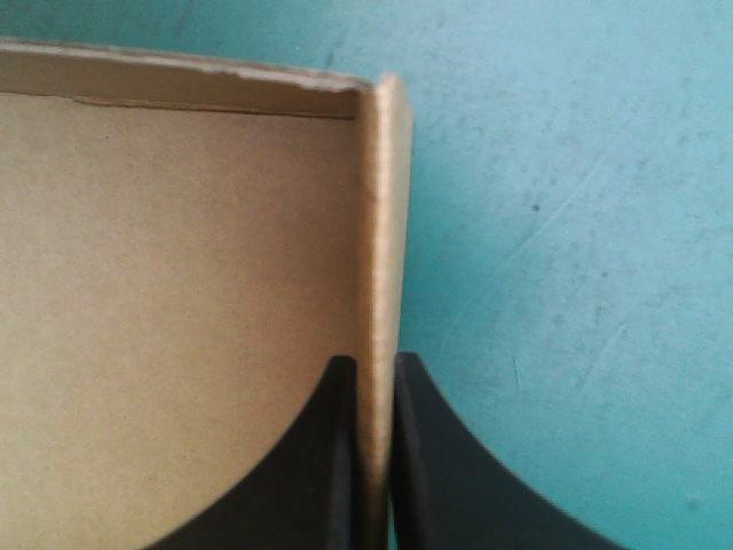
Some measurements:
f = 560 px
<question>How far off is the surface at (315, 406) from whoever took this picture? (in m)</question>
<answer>0.096 metres</answer>
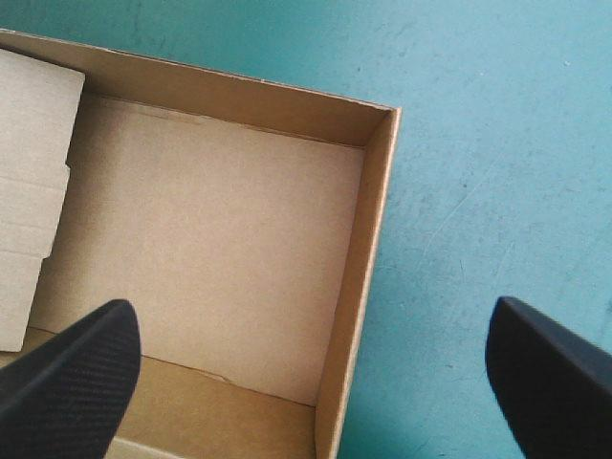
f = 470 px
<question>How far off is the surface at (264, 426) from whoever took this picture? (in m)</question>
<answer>0.268 metres</answer>
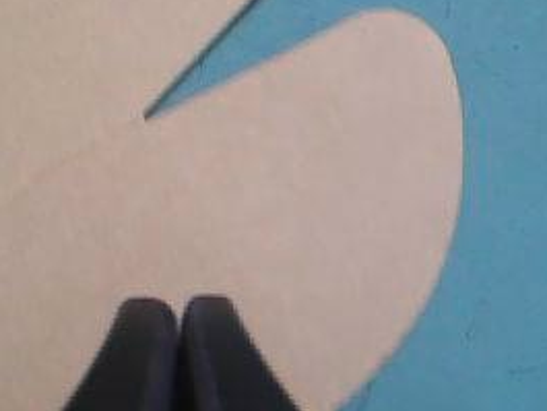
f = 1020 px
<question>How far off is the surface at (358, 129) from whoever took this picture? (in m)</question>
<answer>0.326 metres</answer>
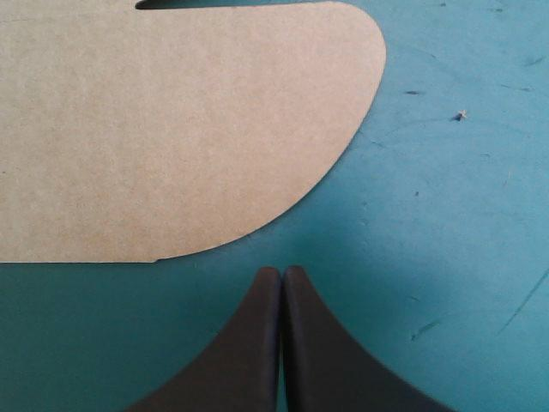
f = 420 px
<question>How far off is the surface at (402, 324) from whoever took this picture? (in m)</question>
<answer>0.159 metres</answer>
